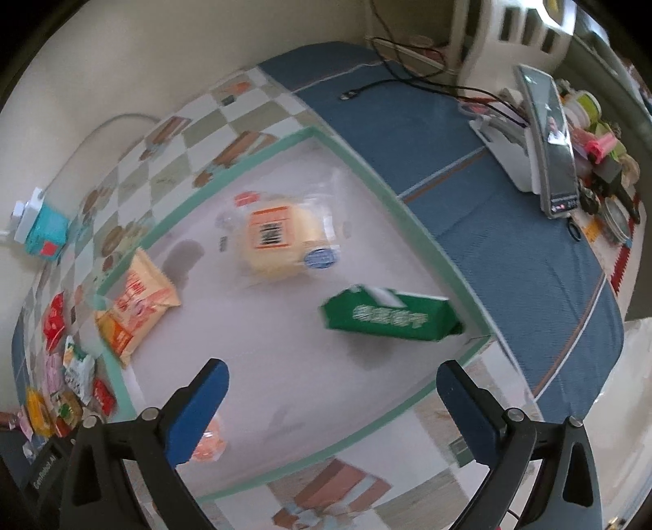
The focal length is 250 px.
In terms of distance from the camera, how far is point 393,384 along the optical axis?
0.163 metres

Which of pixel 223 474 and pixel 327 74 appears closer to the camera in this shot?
pixel 223 474

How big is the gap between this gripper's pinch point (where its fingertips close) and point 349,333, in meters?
0.047

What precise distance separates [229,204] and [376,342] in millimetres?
180

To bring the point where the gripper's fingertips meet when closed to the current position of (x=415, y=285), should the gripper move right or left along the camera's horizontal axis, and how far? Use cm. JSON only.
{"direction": "right", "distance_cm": 6.2}

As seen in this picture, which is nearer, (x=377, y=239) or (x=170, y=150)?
(x=377, y=239)

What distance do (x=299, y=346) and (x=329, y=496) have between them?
0.407ft

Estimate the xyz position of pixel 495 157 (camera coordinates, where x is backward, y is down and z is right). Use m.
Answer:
(-0.203, -0.142, 0.181)

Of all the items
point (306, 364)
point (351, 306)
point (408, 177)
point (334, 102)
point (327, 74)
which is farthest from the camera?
point (327, 74)

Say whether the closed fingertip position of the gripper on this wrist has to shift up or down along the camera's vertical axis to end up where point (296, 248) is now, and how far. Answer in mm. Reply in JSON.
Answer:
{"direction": "up", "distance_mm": 60}

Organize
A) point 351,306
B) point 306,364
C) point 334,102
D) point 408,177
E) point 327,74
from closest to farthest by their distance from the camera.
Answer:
point 351,306, point 306,364, point 408,177, point 334,102, point 327,74

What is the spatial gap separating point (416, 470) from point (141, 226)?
36.6cm

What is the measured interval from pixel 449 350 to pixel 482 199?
14.3 centimetres

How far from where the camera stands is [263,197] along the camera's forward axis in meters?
0.153

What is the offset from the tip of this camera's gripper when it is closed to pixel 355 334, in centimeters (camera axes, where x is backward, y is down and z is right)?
(-4.5, -0.4, 1.7)

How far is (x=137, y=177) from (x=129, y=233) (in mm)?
105

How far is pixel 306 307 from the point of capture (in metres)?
0.183

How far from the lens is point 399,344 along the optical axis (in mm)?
169

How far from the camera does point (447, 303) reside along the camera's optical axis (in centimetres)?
13.0

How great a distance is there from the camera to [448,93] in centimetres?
23.5

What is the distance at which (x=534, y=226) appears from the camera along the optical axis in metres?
0.182

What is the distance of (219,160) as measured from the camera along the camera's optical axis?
0.235 metres

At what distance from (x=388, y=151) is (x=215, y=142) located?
204 millimetres

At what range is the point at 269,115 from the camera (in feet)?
0.809

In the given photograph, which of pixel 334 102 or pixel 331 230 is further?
pixel 334 102

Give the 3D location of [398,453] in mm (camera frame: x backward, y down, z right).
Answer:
(-149, 121, 50)

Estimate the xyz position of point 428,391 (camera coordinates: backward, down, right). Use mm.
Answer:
(-136, 64, 60)
